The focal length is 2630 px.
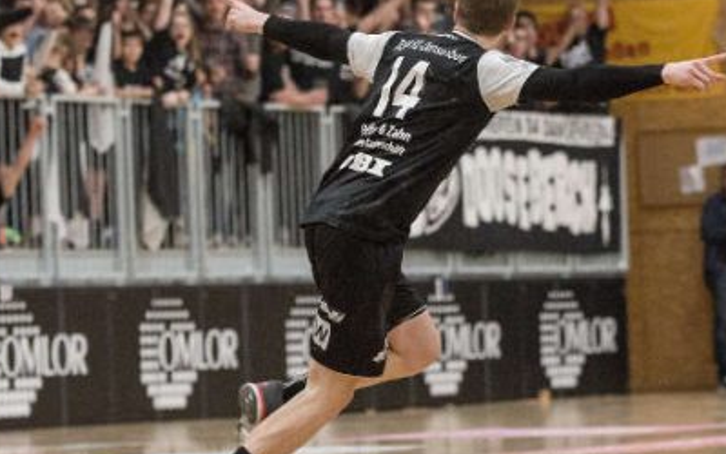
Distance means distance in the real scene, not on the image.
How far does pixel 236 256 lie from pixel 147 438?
4.45 meters

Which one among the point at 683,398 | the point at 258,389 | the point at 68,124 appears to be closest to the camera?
the point at 258,389

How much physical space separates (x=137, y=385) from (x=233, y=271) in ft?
4.93

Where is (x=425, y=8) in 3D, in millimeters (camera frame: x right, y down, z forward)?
(567, -1981, 23822)

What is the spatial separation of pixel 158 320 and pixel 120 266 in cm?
63

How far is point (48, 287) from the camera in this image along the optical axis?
2074cm

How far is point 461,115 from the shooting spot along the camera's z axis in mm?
8798

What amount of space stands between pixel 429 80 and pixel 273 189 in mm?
13848

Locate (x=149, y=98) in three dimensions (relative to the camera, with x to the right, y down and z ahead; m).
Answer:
(-1.72, -1.03, 21.16)

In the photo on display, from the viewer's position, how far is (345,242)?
28.6ft

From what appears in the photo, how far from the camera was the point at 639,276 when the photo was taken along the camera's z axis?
2896 centimetres

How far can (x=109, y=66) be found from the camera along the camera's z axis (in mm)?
21025

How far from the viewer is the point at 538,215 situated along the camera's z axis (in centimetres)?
2613

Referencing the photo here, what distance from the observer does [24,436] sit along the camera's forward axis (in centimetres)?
1912

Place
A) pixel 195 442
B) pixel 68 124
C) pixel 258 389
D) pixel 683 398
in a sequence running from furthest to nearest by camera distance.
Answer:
1. pixel 683 398
2. pixel 68 124
3. pixel 195 442
4. pixel 258 389

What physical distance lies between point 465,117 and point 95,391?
41.6 feet

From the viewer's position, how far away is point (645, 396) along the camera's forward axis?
25903 millimetres

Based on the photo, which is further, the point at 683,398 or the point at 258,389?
the point at 683,398

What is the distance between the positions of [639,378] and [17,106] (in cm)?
1074

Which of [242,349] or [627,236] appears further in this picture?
[627,236]

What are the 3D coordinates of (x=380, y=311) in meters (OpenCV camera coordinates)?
(0.06, 0.28, 8.78)

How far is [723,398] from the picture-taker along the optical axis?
2397cm

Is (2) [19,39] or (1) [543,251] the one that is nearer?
(2) [19,39]
